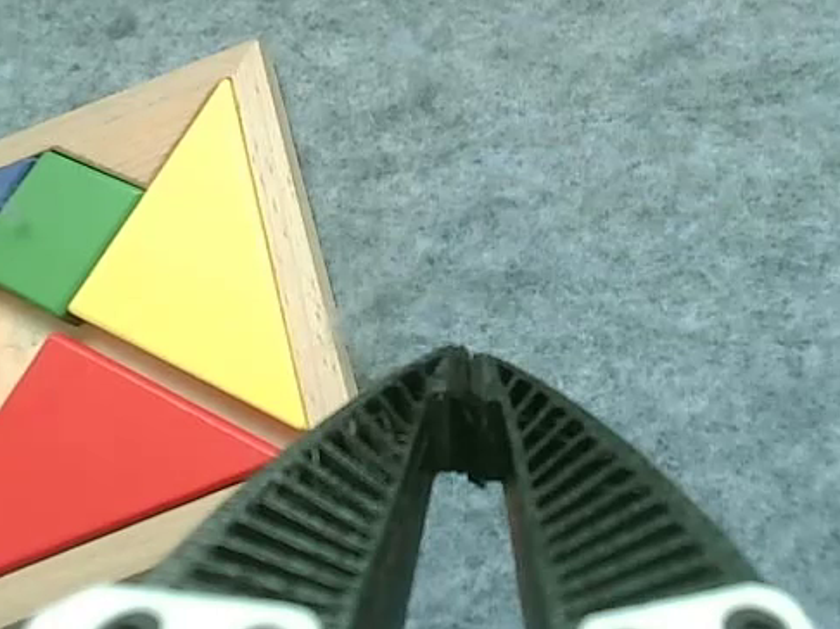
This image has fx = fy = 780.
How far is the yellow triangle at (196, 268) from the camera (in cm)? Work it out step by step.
Actual size ≈ 4.5 cm
Edges: (77, 295), (268, 253)
Size in the image = sqrt((268 - 77)^2 + (295 - 253)^2) = 196 px
Depth = focal length * actual size / size in the image = 780 * 4.5 / 196 = 17.9 cm
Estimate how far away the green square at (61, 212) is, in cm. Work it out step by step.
Actual size ≈ 3.4 cm
Edges: (14, 290), (90, 167)
Size in the image = sqrt((90 - 14)^2 + (290 - 167)^2) = 145 px
Depth = focal length * actual size / size in the image = 780 * 3.4 / 145 = 18.3 cm
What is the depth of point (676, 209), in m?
0.175
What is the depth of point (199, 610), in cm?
7.2
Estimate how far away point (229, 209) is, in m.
0.184
